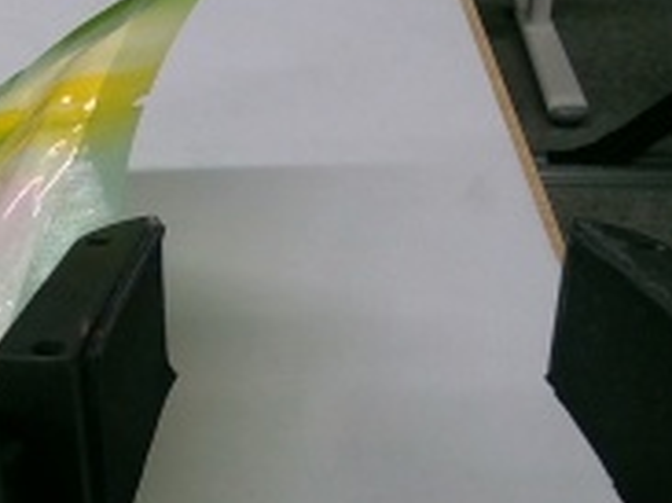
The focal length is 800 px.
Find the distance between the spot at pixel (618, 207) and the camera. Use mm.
1223 mm
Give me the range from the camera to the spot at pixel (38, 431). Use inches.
2.7 in
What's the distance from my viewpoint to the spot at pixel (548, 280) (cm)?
18.7 cm
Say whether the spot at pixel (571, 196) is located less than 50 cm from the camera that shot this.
No
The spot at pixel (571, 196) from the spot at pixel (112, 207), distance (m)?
1.203 m
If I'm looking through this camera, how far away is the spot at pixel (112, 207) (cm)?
10.9 cm
